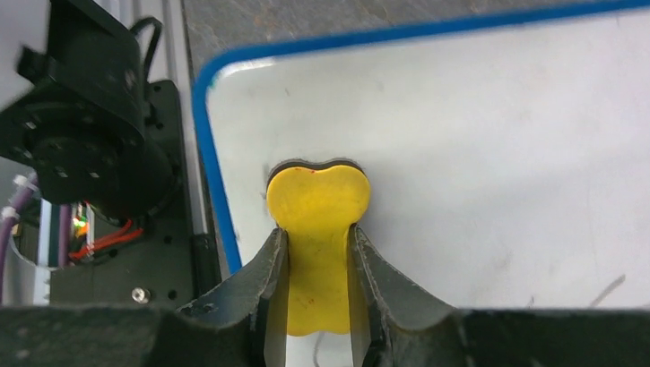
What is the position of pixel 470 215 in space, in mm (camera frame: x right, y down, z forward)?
(61, 13, 163)

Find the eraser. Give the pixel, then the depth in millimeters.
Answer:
(316, 211), 142 millimeters

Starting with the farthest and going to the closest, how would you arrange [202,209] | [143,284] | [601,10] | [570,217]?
[202,209], [143,284], [570,217], [601,10]

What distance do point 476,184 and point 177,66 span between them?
0.978ft

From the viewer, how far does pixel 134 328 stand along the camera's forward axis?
33mm

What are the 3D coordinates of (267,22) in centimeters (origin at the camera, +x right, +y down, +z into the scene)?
(-5.5, -15.4, 37.3)

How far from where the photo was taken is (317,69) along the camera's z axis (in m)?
0.144

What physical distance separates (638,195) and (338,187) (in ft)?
0.443

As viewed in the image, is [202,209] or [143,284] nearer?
[143,284]

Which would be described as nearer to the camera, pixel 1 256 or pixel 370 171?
pixel 370 171

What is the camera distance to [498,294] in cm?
17.4

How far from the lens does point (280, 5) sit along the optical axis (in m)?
0.382

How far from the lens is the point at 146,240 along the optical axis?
275 mm

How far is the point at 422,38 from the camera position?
0.144 meters

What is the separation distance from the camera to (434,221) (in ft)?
0.533

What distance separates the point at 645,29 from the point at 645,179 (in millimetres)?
62

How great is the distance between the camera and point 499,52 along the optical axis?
14.6 centimetres

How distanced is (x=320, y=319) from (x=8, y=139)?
0.161 metres
